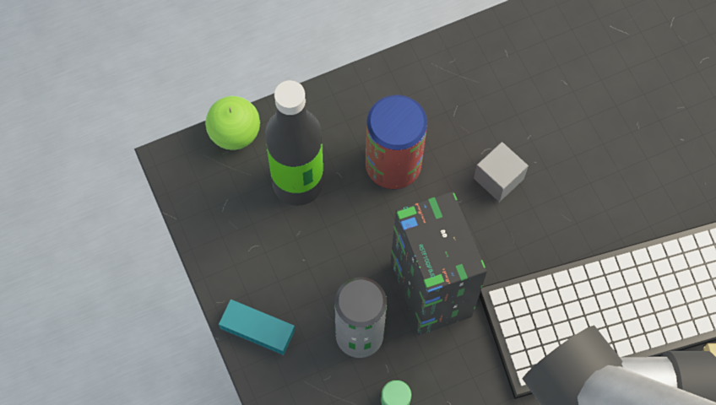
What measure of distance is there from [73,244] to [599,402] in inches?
48.46

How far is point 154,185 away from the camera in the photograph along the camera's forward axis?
1466 mm

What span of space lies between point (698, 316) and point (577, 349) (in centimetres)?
36.5

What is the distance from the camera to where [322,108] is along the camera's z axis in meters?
1.505

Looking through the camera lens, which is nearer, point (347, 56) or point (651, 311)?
point (651, 311)

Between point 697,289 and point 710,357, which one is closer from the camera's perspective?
point 710,357

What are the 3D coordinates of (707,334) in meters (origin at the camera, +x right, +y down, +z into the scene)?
(0.387, 0.147, 1.392)

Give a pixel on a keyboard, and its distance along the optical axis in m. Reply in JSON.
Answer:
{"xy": [612, 296], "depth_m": 1.407}

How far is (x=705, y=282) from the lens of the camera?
1.414m

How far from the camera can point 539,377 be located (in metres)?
1.096

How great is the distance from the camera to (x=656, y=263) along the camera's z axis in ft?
4.653

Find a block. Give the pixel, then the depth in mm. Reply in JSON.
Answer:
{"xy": [257, 326], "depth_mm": 1386}

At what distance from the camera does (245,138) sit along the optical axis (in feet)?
4.744

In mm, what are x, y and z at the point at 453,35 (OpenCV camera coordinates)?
(118, -206, 1543)

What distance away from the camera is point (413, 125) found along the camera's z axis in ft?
4.472

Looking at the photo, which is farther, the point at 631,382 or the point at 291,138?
the point at 291,138

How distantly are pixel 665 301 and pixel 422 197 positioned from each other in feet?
0.983

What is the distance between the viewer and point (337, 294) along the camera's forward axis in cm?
128.2

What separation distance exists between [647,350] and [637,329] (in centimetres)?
2.5
